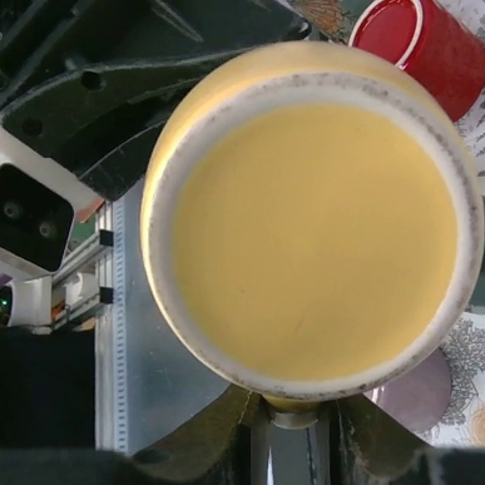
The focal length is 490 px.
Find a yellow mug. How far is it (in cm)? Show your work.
Pixel: (313, 228)
Opposite edges: (290, 397), (337, 45)
Apparent size = sqrt((337 - 290)^2 + (397 - 45)^2) = 355 px
Actual size ≈ 6.3 cm
Distance from the camera = focal length * actual size / apparent size = 490 * 6.3 / 355 = 8.7 cm
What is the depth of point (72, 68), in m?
0.188
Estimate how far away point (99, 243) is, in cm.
88.5
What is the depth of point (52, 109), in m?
0.187
